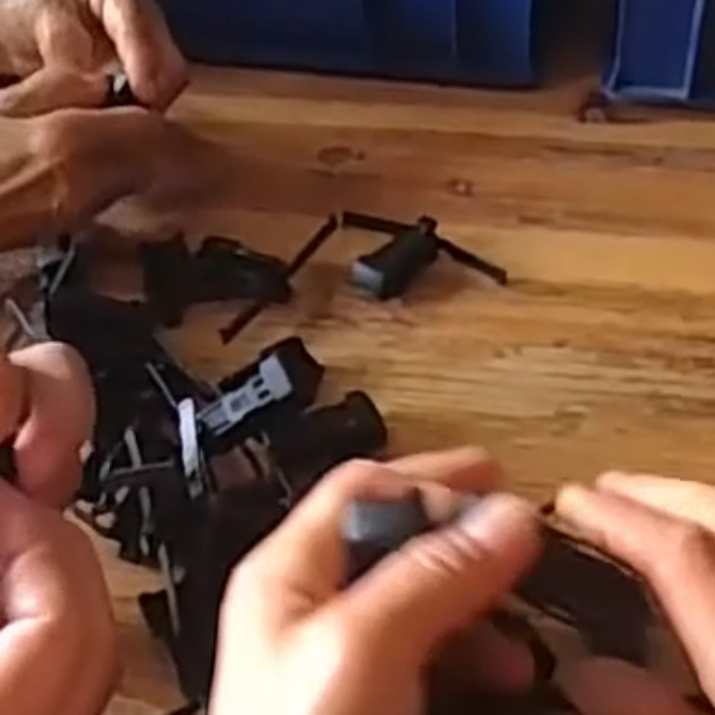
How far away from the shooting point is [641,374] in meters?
0.489

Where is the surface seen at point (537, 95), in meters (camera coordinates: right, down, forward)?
(0.095, -0.138, 0.640)

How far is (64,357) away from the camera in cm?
36.6

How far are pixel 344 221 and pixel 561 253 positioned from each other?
0.332 feet

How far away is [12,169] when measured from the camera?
0.500m

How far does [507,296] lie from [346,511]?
24.5 cm

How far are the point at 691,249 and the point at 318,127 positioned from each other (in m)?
0.204

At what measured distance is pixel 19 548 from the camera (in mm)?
316

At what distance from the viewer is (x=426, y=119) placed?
63.3 centimetres

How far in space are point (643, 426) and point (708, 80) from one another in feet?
0.738

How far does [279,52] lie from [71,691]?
44.2 centimetres

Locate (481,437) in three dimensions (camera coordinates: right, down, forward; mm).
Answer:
(47, 30, 467)

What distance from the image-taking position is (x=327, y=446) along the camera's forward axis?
0.452 metres

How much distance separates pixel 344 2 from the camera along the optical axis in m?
0.632

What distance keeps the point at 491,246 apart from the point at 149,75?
173mm

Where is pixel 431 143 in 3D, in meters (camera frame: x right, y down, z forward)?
(0.037, -0.108, 0.615)

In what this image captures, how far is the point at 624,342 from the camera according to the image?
0.502 m

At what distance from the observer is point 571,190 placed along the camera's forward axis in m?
0.582
